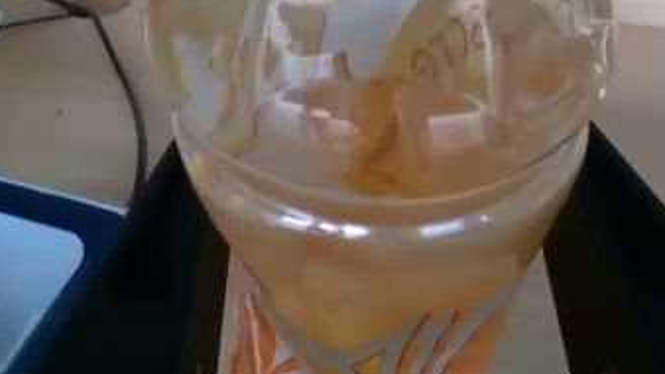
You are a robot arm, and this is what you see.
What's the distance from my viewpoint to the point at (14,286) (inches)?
Roughly 7.8 in.

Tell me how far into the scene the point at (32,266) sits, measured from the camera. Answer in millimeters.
203 mm or so.

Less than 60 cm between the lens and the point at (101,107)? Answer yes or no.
yes

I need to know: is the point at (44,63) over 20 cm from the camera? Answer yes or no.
yes

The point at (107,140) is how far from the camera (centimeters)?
Its depth is about 36.7 cm.

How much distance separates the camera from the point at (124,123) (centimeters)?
About 38.0 cm.

